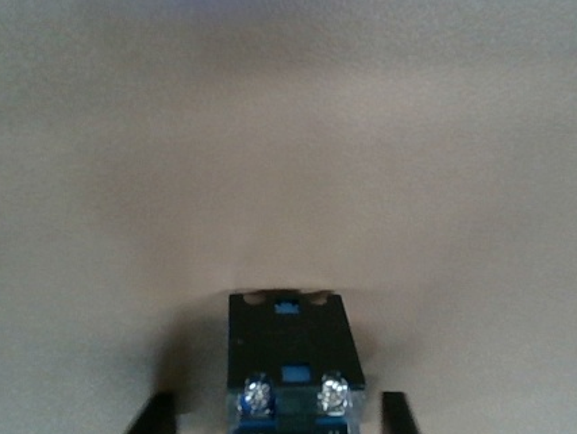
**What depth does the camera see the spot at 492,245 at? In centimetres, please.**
13.6

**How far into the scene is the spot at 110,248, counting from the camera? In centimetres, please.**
12.6

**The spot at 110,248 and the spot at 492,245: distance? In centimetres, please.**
9.7

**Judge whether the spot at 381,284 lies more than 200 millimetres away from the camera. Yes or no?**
no

